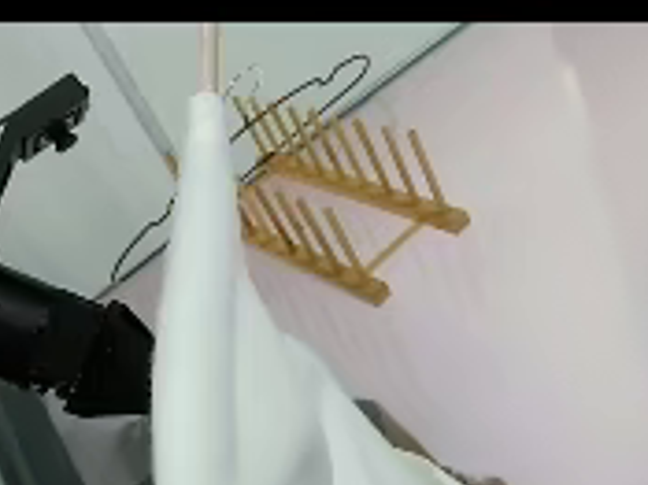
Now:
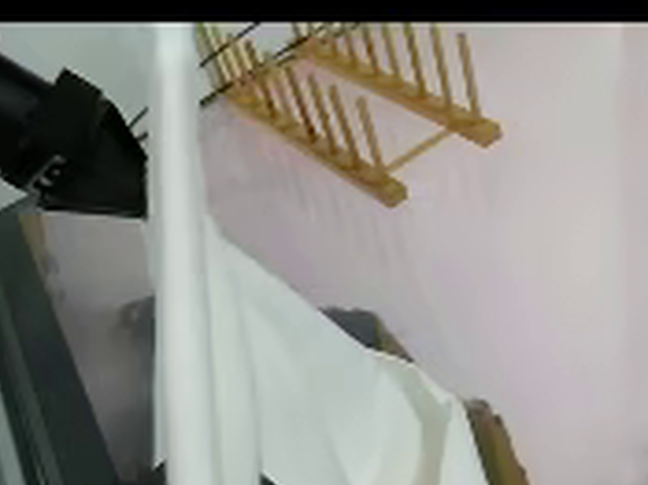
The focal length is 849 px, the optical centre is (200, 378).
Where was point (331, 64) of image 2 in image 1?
[299, 175]
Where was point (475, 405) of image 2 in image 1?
[490, 483]
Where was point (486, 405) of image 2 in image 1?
[502, 483]
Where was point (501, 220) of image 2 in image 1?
[483, 302]
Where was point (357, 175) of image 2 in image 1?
[339, 280]
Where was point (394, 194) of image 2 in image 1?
[377, 293]
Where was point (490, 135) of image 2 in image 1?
[459, 221]
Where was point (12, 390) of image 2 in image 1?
out of view
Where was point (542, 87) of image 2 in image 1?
[499, 169]
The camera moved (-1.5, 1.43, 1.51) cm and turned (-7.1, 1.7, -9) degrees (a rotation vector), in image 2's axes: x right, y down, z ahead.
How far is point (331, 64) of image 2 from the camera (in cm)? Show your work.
In image 1: (299, 175)
Lens distortion: small
With the camera's turn undone = (299, 175) rotated by (7.1, -1.7, 9) degrees = (317, 78)
Shift in x = 317 - 331 = -14 px
Pixels from centre = 317 - 200 = 117 px
Depth = (focal length * move right - pixels from centre * move ahead) / shift = (849 * (-1.5) - 117 * 1.51) / (-14) = (-1273.5 - 176.67) / (-14) = -1450.17 / (-14) = 103.6 cm
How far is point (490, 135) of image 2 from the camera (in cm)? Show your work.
In image 1: (459, 221)
Lens distortion: small
With the camera's turn undone = (459, 221) rotated by (7.1, -1.7, 9) degrees = (469, 153)
Shift in x = 469 - 490 = -21 px
Pixels from centre = 469 - 200 = 269 px
Depth = (focal length * move right - pixels from centre * move ahead) / shift = (849 * (-1.5) - 269 * 1.51) / (-21) = (-1273.5 - 406.19) / (-21) = -1679.69 / (-21) = 80.0 cm
